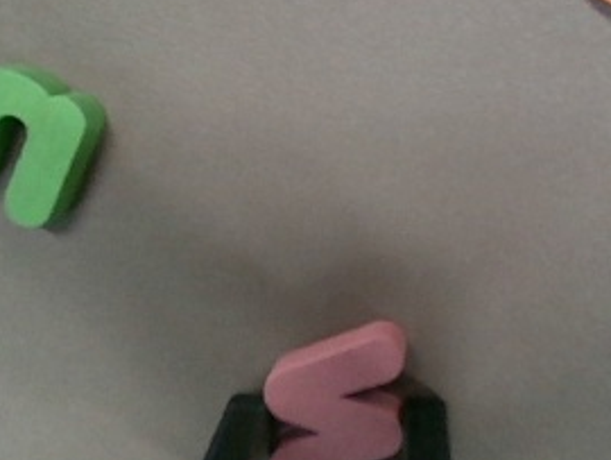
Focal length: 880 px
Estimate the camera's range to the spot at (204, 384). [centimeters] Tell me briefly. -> Depth: 16.5 cm.
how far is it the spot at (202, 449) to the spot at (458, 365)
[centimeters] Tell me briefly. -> Estimated: 5.0 cm.
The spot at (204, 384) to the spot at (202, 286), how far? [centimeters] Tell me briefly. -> Around 1.8 cm.
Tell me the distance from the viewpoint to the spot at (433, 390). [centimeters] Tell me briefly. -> Around 15.8 cm.
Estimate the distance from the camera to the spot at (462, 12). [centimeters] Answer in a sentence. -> The spot at (462, 12) sits about 14.0 cm away.
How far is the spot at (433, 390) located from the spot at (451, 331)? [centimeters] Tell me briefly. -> Somewhere around 1.2 cm.
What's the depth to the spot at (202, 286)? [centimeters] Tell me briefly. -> About 16.0 cm from the camera.
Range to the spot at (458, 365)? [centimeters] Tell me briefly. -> Approximately 15.6 cm.
